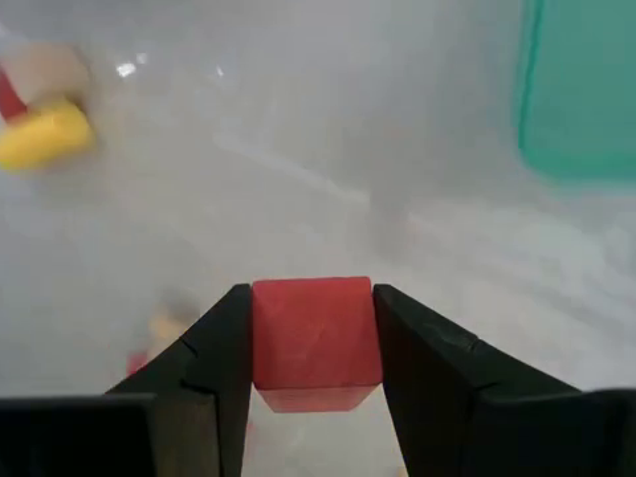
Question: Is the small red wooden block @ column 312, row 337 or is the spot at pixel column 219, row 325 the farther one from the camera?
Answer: The small red wooden block @ column 312, row 337.

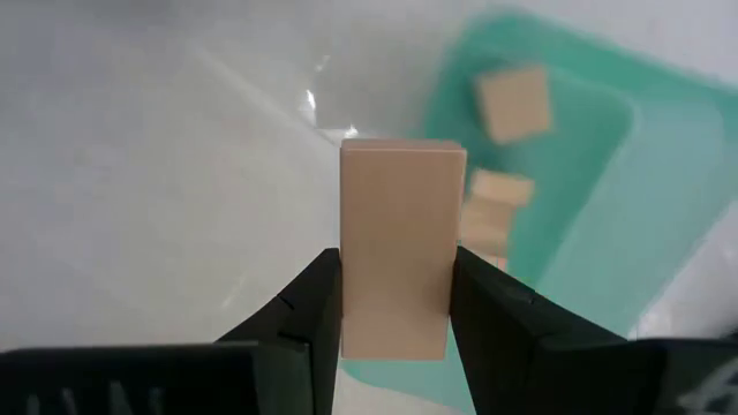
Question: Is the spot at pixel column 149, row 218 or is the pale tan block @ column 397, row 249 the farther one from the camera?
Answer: The spot at pixel column 149, row 218.

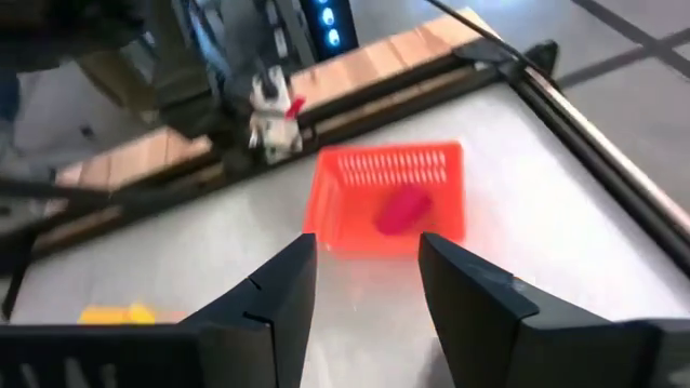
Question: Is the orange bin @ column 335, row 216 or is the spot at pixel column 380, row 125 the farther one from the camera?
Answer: The spot at pixel column 380, row 125.

